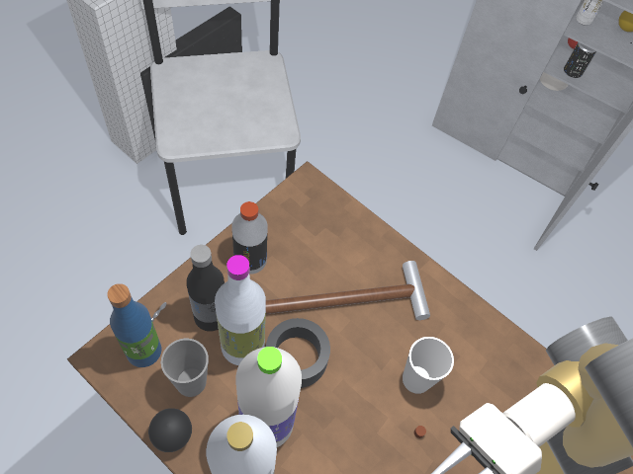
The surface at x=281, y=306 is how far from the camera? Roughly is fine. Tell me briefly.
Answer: The surface at x=281, y=306 is at a depth of 112 cm.
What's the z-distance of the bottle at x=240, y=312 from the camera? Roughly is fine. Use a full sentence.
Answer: The camera's distance to the bottle at x=240, y=312 comes out to 91 cm.
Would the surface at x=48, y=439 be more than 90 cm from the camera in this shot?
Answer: yes
